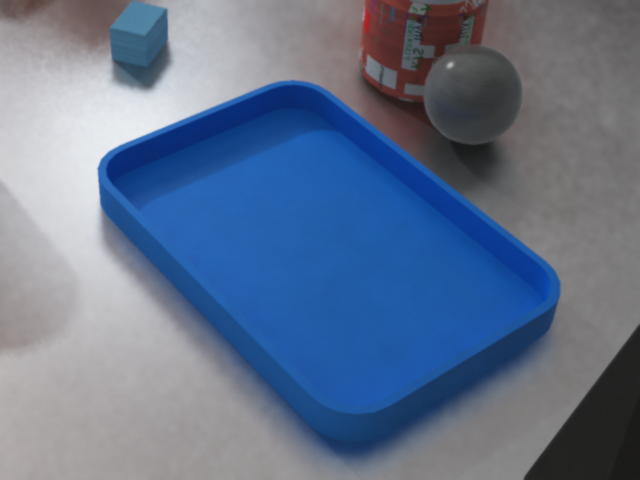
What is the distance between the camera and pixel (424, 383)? ~64.9 centimeters
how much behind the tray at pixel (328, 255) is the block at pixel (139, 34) ~12.0 centimeters
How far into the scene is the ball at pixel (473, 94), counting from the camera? ~79.3 centimeters
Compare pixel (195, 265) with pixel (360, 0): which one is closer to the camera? pixel (195, 265)
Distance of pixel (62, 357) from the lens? ~67.7 centimeters
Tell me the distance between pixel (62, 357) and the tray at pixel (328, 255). ~17.1 centimeters
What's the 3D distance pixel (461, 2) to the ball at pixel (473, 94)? ~7.1 centimeters
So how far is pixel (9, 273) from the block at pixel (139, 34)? ~22.5 centimeters
